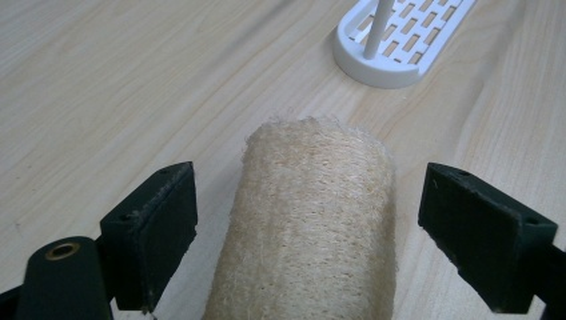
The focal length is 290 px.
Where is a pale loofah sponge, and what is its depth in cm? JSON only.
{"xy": [305, 268], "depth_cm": 8.0}
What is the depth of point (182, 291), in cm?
13.2
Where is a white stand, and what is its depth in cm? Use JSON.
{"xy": [378, 62], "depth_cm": 17.7}
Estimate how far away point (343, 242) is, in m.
0.085
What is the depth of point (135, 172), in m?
0.160
